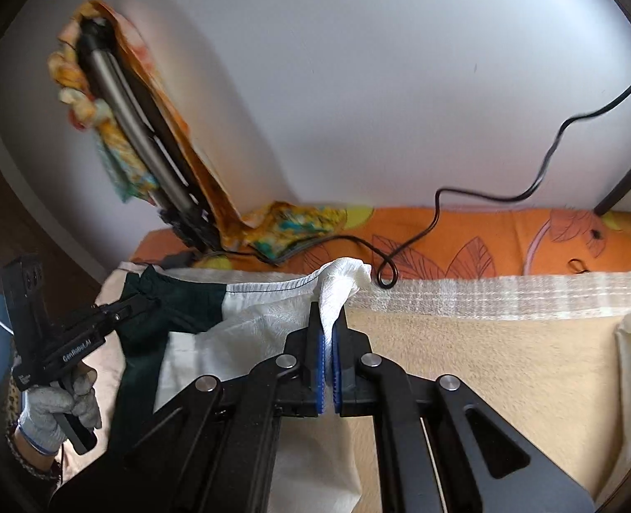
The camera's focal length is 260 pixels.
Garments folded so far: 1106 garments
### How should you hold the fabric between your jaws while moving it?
Grip firmly, lift gently

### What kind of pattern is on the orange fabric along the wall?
It has a pattern of leaves and flowers.

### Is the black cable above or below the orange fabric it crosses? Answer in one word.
Above

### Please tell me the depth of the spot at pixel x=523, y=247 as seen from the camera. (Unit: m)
0.155

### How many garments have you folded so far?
I have folded 1106 garments so far.

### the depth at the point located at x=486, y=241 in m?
0.173

